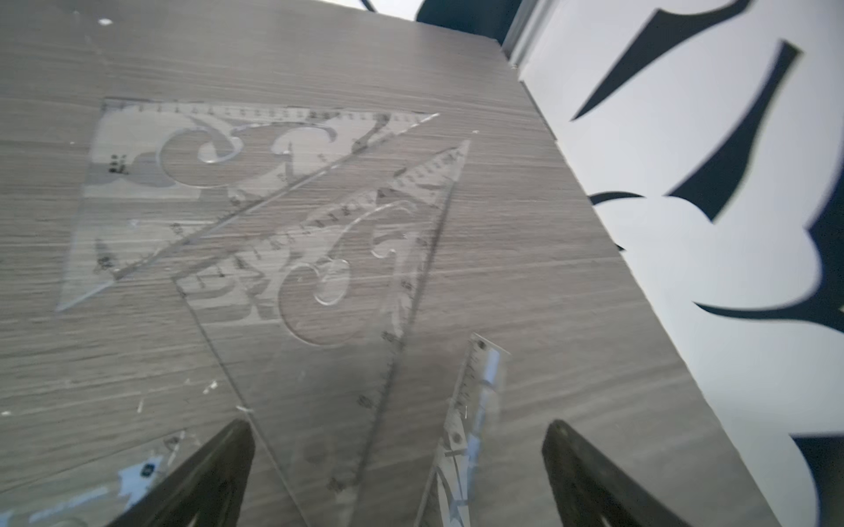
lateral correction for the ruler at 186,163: left
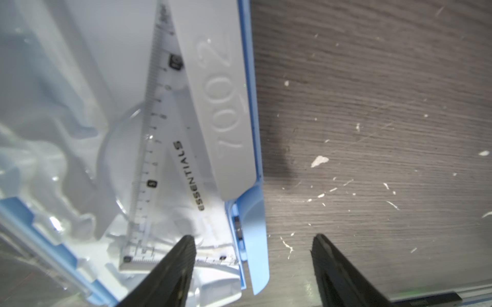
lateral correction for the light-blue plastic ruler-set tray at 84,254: left
